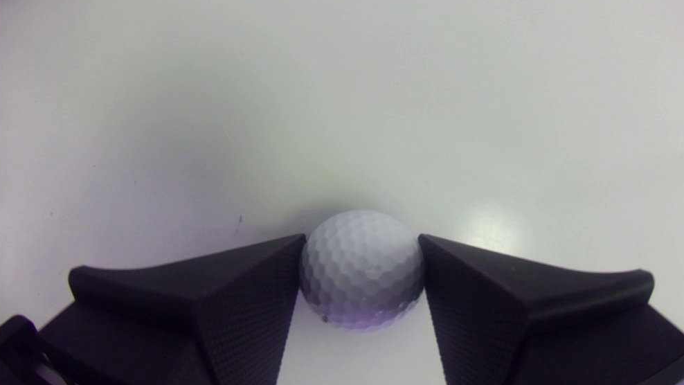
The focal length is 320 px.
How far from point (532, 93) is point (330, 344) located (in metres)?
0.156

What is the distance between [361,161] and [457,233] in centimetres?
5.3

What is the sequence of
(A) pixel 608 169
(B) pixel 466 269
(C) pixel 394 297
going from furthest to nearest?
(A) pixel 608 169 → (C) pixel 394 297 → (B) pixel 466 269

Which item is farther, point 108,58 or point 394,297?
point 108,58

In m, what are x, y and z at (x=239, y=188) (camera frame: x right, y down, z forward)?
(-0.045, -0.001, 0.136)

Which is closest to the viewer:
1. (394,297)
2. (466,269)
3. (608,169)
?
(466,269)

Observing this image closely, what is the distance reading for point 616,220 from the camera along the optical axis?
12.8 centimetres

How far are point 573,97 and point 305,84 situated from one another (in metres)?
0.145

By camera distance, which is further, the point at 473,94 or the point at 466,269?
the point at 473,94

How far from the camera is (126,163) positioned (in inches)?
5.46

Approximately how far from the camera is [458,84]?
13.7 centimetres

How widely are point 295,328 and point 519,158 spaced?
129 mm

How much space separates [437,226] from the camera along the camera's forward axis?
132 mm

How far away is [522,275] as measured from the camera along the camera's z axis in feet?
0.223

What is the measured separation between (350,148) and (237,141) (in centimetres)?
5.1

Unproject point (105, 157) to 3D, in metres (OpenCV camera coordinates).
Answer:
(-0.132, -0.015, 0.140)

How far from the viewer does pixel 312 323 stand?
130 mm

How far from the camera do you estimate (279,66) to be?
14.1 centimetres

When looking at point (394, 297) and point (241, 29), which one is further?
point (241, 29)

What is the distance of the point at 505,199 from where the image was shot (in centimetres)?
13.2

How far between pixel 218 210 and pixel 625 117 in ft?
0.773

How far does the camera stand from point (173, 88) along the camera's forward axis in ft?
0.464

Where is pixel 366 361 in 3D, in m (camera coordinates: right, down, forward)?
(0.010, 0.076, 0.128)
